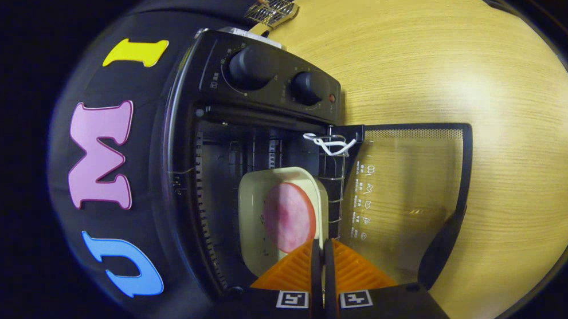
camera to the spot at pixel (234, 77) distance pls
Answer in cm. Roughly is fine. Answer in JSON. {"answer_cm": 12}
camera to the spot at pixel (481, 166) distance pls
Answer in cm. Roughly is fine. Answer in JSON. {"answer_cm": 11}
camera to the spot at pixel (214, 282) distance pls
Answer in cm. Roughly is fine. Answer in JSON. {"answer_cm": 12}
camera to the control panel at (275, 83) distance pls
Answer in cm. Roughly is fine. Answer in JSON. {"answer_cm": 15}
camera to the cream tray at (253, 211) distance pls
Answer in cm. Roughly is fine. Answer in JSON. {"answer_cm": 23}
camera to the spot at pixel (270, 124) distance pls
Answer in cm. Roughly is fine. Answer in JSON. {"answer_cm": 16}
